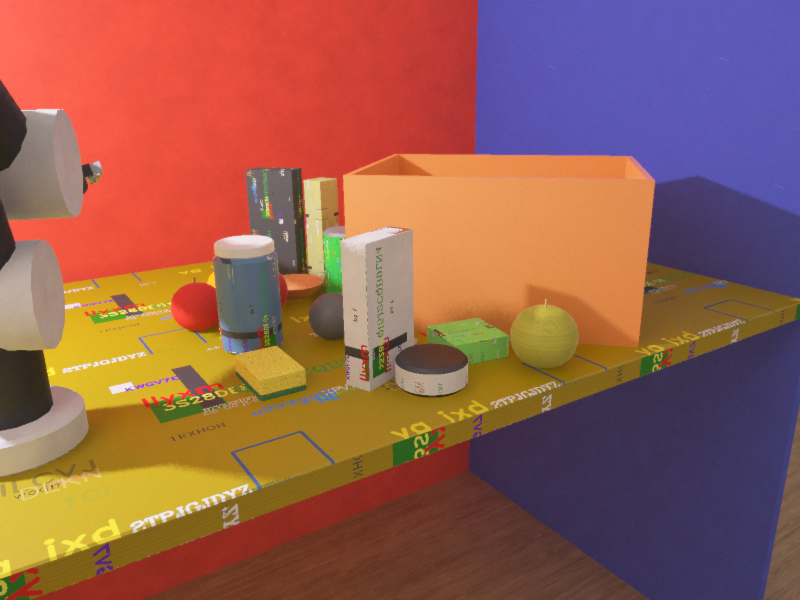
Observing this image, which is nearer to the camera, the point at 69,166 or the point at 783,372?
the point at 69,166

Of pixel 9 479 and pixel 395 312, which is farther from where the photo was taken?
pixel 395 312

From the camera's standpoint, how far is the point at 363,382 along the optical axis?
769 mm

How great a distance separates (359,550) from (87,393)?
1021 mm

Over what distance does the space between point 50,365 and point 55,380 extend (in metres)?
0.06

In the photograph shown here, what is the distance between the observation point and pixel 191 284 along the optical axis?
3.139 ft

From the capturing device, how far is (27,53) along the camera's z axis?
43.76 inches

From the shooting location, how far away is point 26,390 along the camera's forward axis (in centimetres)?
62.6

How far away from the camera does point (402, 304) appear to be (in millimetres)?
792

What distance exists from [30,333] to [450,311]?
52.2 centimetres

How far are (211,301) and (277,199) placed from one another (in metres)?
0.27

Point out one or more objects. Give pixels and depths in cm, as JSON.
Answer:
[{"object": "box", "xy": [319, 219], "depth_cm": 114.0}, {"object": "bowl", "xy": [302, 283], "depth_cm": 116.1}]

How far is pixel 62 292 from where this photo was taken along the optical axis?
2.212 ft

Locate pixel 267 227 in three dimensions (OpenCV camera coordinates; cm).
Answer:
(-23.0, -12.6, 116.1)

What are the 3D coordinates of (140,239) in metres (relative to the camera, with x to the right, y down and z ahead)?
(-0.499, -0.116, 1.285)

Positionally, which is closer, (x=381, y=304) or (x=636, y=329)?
(x=381, y=304)

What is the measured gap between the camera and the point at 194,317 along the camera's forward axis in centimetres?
93.6

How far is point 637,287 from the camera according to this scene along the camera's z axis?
862 mm
